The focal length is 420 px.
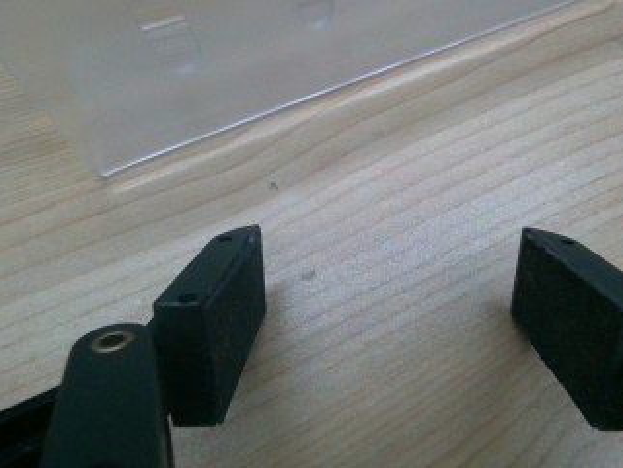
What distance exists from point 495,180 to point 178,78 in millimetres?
95

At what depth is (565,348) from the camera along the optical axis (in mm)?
70

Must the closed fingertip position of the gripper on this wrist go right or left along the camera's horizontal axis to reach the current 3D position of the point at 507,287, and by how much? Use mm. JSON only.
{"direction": "right", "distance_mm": 31}

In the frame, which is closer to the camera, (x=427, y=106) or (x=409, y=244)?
(x=409, y=244)

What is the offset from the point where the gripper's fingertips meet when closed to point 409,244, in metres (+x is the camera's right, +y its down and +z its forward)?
(0.007, -0.003, 0.003)

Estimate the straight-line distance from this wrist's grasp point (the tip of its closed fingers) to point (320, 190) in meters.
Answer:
0.029

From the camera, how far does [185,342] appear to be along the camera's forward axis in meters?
0.065

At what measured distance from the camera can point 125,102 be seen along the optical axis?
0.117 m

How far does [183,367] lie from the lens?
6.6cm

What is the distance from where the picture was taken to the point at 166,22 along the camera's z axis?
0.342 feet

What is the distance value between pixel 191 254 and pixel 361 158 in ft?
0.187

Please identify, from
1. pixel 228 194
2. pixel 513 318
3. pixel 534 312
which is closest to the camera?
pixel 534 312

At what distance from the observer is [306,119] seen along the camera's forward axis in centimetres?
13.9

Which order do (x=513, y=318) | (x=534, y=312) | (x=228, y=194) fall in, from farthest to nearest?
1. (x=228, y=194)
2. (x=513, y=318)
3. (x=534, y=312)

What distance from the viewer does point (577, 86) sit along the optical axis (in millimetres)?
139

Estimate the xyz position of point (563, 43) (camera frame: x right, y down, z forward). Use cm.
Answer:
(9.5, -7.2, 15.0)

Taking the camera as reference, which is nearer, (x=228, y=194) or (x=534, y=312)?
(x=534, y=312)

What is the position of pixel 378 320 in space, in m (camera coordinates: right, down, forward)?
(0.017, 0.022, 0.104)

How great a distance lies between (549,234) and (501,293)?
1.09 inches

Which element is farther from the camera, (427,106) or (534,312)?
(427,106)

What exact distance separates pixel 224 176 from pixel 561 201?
100mm

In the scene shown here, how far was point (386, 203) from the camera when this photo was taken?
121 millimetres

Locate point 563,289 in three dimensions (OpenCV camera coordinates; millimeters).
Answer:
(45, 10, 70)

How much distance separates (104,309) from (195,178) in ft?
0.145

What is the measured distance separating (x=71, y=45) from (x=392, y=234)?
8.9 cm

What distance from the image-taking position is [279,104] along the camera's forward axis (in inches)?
5.53

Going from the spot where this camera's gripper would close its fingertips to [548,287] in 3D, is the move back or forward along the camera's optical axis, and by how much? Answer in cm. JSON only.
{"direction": "back", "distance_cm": 3.6}
